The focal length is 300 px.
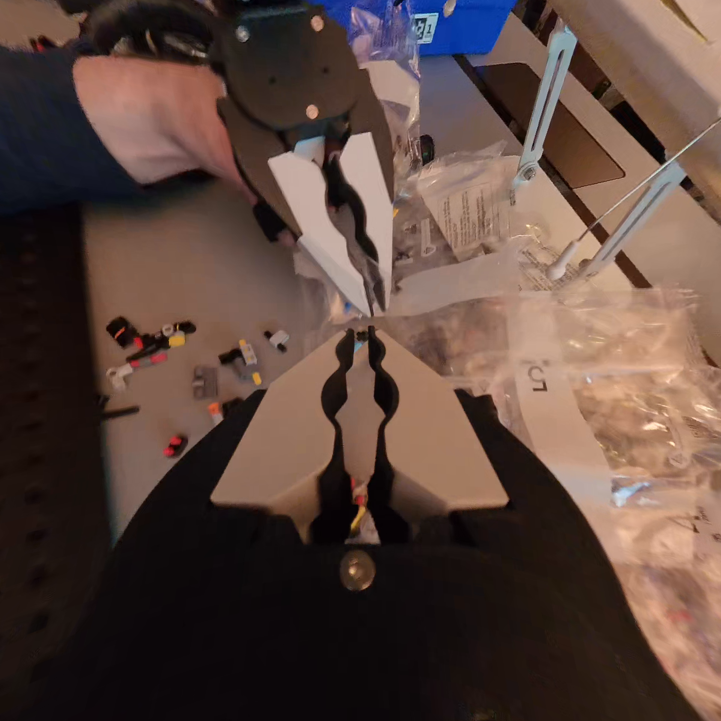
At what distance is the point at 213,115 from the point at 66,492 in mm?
244

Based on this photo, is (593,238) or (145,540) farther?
(593,238)

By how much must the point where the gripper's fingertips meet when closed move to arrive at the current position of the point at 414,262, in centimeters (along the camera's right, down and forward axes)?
(5.0, -7.8, 13.4)

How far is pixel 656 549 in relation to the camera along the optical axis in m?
0.181

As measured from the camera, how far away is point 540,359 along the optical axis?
23.6cm

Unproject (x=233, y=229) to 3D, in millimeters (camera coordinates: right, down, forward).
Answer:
(-124, -127, 293)

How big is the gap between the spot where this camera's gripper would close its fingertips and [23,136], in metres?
0.260

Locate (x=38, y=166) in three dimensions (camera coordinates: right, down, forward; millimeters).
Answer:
(-224, -135, 211)

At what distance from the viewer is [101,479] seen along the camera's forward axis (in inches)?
7.81

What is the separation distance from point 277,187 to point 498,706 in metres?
0.195

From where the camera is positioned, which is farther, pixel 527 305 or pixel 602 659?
pixel 527 305

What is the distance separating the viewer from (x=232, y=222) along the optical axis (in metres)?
0.297

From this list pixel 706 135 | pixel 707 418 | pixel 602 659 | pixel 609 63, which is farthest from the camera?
pixel 707 418

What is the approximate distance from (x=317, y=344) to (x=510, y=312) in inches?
6.33

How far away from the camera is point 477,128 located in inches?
15.55

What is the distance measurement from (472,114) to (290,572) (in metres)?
0.533

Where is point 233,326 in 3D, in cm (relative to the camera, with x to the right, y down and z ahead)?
(-10.8, -2.9, 25.7)

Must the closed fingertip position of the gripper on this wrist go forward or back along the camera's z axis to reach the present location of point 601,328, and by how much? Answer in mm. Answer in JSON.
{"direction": "forward", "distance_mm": 91}

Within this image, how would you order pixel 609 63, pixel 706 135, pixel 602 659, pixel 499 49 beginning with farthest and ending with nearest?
pixel 499 49
pixel 609 63
pixel 706 135
pixel 602 659

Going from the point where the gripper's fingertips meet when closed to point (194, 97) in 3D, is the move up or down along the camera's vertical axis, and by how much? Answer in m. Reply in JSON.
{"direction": "up", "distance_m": 0.145}

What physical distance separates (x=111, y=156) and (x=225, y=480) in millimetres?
269

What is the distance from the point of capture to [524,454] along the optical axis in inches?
2.93

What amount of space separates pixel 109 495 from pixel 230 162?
234mm

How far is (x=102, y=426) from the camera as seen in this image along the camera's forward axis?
218 mm

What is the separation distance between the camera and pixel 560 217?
344 millimetres

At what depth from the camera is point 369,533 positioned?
20.1 centimetres
